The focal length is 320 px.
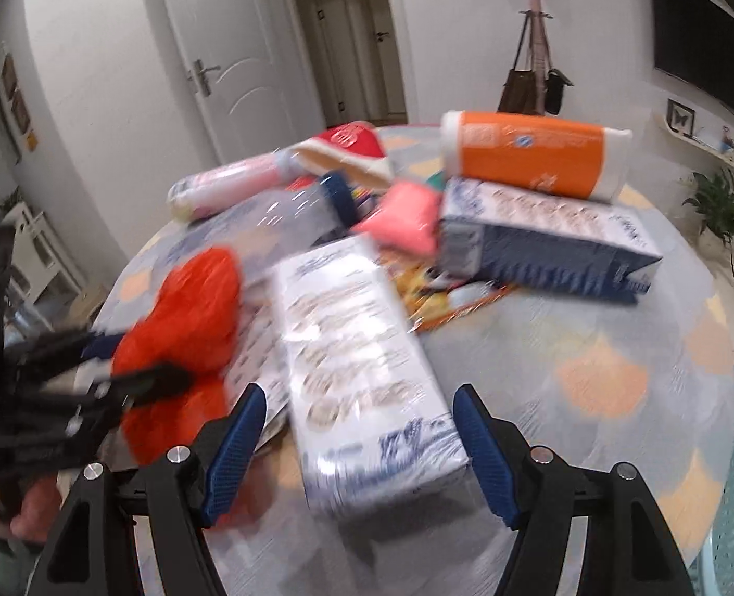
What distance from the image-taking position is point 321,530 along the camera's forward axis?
0.353 feet

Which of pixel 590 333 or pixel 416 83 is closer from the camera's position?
pixel 590 333

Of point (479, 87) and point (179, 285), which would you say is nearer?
point (179, 285)

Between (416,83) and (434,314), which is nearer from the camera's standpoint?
(434,314)

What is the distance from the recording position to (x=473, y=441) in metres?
0.088

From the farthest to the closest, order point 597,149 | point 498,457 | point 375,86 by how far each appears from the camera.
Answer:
point 375,86
point 597,149
point 498,457

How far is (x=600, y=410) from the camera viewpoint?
11.6 centimetres

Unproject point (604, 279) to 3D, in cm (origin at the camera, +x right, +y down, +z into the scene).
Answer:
(13.2, -1.2, 14.3)

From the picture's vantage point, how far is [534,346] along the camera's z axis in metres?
0.149

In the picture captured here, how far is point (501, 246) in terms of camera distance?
0.154 meters

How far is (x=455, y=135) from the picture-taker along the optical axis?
168 mm

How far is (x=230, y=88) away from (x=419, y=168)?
152.3 cm

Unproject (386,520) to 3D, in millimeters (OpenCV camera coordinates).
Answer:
(8, 90, 107)

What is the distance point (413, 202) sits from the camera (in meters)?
0.200

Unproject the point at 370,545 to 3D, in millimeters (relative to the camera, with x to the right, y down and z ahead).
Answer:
(2, 99, 100)

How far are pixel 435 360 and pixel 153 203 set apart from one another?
1500 millimetres

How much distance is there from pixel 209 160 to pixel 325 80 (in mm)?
2021

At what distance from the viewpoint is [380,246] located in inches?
7.79

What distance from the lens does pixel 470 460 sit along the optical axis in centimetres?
8.7

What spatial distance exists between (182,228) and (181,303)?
24.2 cm

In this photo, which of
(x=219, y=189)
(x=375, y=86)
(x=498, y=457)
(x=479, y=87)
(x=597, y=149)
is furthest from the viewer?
(x=375, y=86)

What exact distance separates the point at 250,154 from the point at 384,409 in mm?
1773

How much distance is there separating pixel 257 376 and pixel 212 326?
33 millimetres
